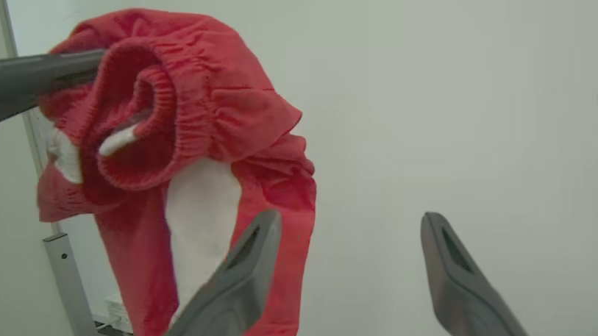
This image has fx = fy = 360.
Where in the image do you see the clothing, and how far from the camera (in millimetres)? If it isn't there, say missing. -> [195, 96], 167 millimeters
